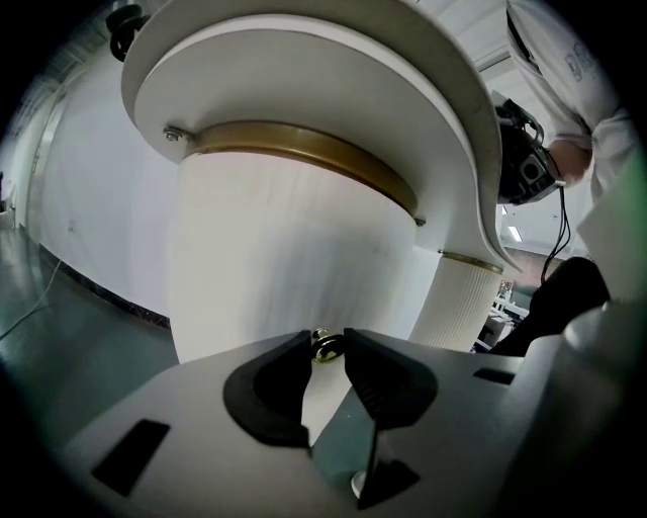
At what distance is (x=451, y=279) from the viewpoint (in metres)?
0.52

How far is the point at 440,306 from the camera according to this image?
21.25 inches

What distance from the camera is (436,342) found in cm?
51.3

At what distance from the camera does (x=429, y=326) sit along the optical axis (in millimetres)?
558

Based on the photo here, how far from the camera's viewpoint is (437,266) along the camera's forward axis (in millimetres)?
590

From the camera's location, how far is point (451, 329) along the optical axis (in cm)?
47.9

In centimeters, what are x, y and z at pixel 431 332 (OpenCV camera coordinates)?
(46.0, 32.6, 54.3)

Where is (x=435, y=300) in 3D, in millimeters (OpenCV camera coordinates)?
(478, 190, 565)

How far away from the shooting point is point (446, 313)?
51.0 centimetres

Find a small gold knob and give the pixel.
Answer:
(325,348)

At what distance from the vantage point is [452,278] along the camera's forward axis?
0.52 meters
